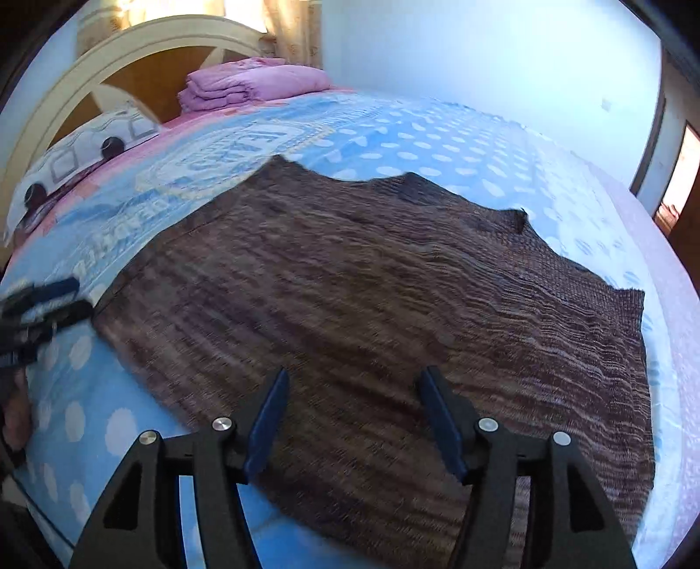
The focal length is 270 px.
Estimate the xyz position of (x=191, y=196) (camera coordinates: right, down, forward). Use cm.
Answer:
(-18.8, -12.3, 25.5)

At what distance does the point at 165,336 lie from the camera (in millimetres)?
140

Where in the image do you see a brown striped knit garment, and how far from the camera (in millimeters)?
[372,285], 164 millimeters

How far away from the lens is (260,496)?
0.289ft

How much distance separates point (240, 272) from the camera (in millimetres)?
175

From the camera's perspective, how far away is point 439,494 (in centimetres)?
8.9

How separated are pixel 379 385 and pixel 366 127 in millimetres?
478

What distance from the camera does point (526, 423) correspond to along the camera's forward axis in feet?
0.345

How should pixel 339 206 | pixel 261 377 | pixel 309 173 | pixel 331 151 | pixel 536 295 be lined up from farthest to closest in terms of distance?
pixel 331 151, pixel 309 173, pixel 339 206, pixel 536 295, pixel 261 377

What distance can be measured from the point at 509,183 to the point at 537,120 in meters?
1.767

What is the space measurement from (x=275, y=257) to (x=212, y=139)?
17.31 inches

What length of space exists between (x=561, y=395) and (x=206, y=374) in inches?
7.88

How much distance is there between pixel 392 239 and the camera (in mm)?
195

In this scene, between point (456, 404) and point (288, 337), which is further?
point (288, 337)

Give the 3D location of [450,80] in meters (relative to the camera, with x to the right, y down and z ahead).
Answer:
(0.697, -1.563, 1.319)

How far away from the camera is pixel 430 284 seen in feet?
0.532

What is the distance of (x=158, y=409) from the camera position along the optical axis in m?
0.111

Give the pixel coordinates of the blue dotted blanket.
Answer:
(101,420)

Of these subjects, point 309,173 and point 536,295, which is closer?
point 536,295
